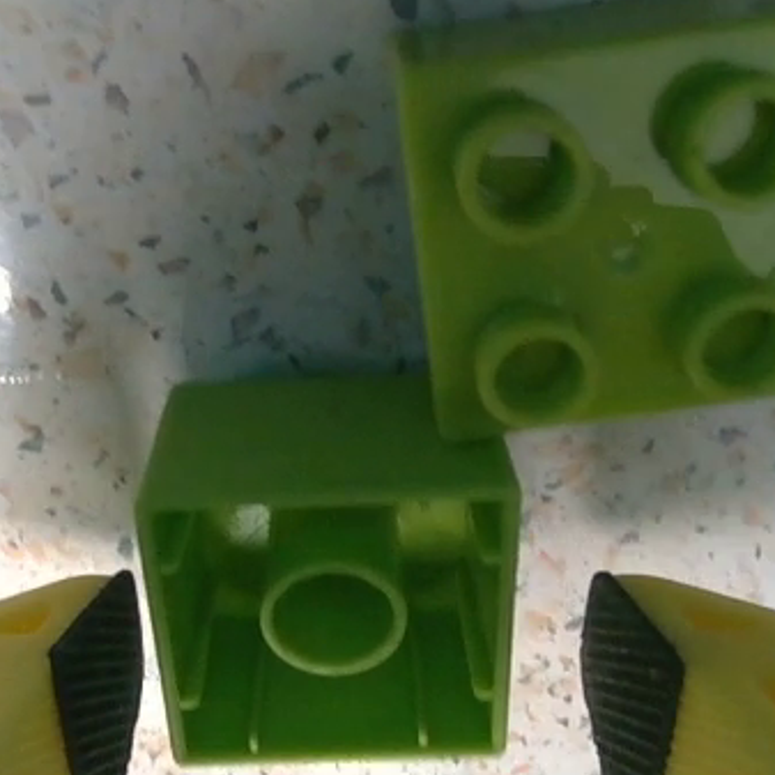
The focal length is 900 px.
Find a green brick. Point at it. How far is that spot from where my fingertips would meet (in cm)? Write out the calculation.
Where the fingertips would meet: at (361, 619), depth ≈ 9.3 cm
Green brick: at (332, 550), depth ≈ 7.8 cm
Forward = object depth - fingertip depth = 7.8 - 9.3 = -1.5 cm
Right of the fingertips ≈ -0.3 cm
Down from the fingertips ≈ -1.2 cm
Straight-line distance = sqrt(forward^2 + right^2 + down^2) = sqrt((-1.5)^2 + (-0.3)^2 + (-1.2)^2) = 1.9 cm
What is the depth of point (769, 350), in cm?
7.2
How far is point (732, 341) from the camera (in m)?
0.073
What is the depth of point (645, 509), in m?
0.103
